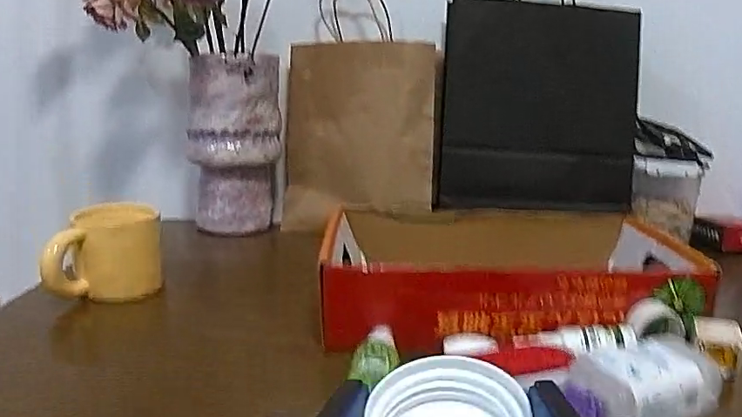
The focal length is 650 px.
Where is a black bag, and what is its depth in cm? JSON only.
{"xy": [539, 97], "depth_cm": 82.0}
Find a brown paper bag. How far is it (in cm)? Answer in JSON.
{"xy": [360, 124], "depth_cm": 86.4}
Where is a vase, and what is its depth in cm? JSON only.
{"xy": [234, 97], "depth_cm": 79.3}
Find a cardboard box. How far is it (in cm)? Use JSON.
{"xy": [433, 278], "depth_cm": 48.1}
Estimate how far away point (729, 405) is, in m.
0.431
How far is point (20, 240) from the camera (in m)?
0.945
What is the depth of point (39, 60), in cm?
88.0
